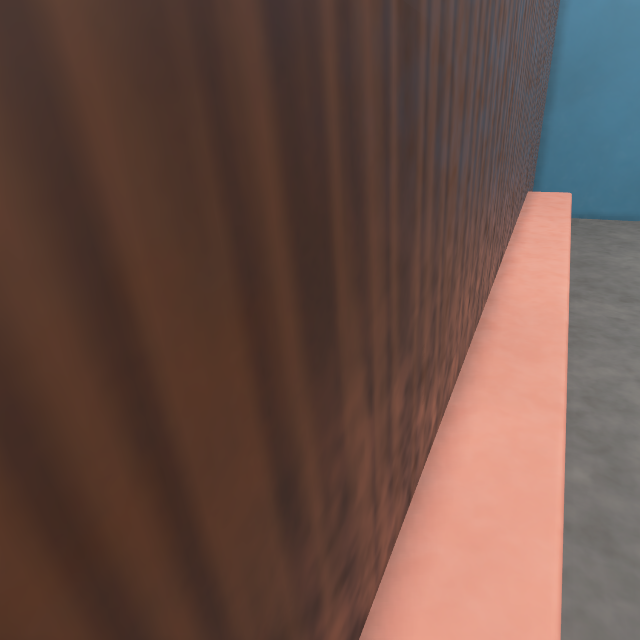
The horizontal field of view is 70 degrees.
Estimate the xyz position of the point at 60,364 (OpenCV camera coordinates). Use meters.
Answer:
(-0.060, 0.010, 0.106)

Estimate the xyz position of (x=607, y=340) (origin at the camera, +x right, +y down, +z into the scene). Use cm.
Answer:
(77.2, 5.5, 122.8)

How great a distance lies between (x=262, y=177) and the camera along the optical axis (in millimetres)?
167

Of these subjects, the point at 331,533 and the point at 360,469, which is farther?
the point at 360,469

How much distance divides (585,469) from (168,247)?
36.78 inches

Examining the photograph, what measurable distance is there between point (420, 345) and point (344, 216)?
0.245 metres

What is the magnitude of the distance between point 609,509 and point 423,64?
778 millimetres

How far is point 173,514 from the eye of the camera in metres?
0.150

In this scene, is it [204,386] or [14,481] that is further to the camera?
[204,386]

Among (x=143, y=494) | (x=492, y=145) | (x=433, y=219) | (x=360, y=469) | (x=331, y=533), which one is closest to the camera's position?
(x=143, y=494)

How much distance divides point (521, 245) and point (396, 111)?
3.720 feet

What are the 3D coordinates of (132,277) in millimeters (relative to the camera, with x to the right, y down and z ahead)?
(-50, -11, 121)

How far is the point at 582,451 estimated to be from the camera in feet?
2.887

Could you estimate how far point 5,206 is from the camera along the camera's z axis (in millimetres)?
90

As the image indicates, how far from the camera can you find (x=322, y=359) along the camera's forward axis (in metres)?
0.241

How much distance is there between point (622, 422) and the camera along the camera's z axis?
3.096 ft

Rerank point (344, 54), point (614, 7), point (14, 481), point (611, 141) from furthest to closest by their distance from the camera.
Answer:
point (611, 141)
point (614, 7)
point (344, 54)
point (14, 481)

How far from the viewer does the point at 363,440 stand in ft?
1.078

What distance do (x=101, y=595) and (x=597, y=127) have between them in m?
2.496

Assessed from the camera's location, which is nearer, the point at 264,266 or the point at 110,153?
the point at 110,153

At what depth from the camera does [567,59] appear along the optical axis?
198.4 cm

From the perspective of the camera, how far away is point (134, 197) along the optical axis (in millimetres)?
118

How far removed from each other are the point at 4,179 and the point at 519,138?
124.8cm
